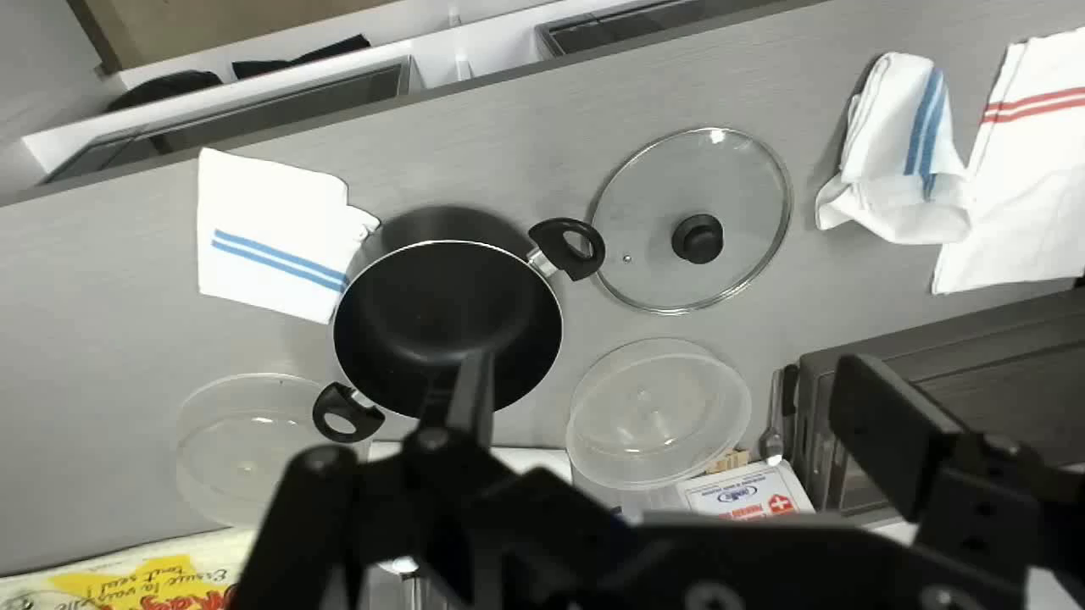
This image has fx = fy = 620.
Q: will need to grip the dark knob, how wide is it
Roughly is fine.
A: approximately 6 cm
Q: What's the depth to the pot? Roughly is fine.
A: approximately 76 cm
